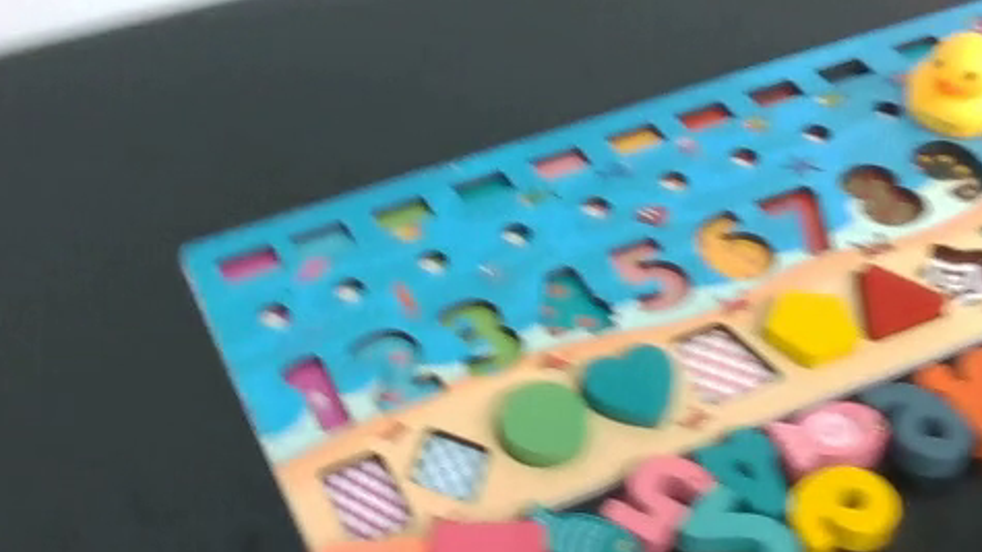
Along the viewing direction, how far away is the board? (in m) Tell me briefly.
=> 0.487 m, roughly.
the yellow pentagon, width
(in m) Tell me briefly.
=> Approximately 0.037 m.
Tell me how far into the scene the yellow pentagon sits, measured from the camera. (in m) Tell me briefly.
=> Looks like 0.478 m.
